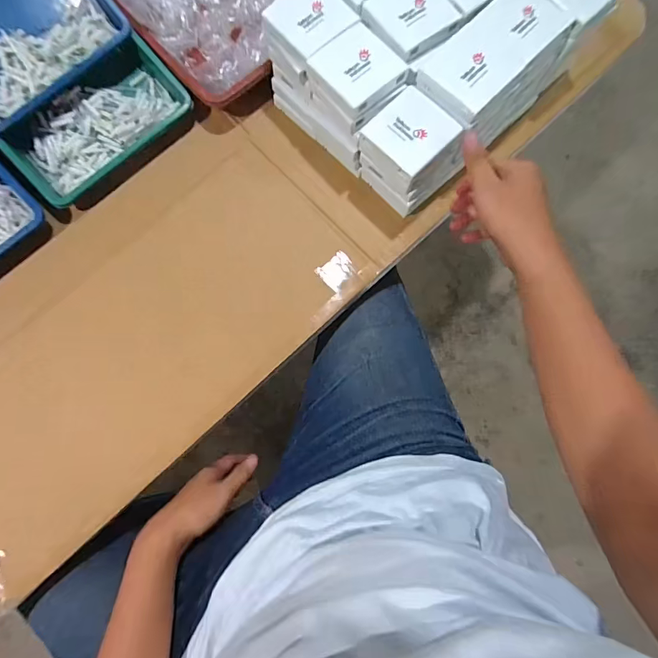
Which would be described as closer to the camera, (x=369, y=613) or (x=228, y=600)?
(x=369, y=613)

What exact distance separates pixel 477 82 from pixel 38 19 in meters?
0.585

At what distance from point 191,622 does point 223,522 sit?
10.3cm

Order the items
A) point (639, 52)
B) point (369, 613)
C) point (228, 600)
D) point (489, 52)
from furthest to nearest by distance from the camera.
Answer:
point (639, 52), point (489, 52), point (228, 600), point (369, 613)

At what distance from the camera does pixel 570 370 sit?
0.388 metres

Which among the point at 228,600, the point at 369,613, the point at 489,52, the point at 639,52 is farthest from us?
the point at 639,52

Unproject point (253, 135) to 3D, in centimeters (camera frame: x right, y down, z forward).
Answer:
(-11.2, -28.1, 59.2)

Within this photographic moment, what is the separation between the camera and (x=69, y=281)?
544 millimetres

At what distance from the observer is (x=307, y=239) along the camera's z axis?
584 mm

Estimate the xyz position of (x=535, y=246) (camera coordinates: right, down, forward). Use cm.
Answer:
(19.0, -7.7, 40.2)

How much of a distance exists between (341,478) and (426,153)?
14.76 inches

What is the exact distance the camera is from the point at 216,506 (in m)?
0.475

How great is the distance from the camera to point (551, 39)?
486 mm

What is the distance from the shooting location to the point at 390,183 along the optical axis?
1.734 ft

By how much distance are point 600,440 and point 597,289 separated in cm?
128.4

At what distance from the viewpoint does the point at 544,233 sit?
409 millimetres

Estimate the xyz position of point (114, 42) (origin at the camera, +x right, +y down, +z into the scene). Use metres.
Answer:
(-0.295, -0.392, 0.543)

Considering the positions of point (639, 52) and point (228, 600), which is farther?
point (639, 52)

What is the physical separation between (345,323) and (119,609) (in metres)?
0.399

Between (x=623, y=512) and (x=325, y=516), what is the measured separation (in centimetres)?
24.4

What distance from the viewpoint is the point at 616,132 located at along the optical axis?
146.9cm

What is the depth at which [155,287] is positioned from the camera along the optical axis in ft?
1.845

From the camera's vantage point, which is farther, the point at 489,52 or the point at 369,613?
the point at 489,52
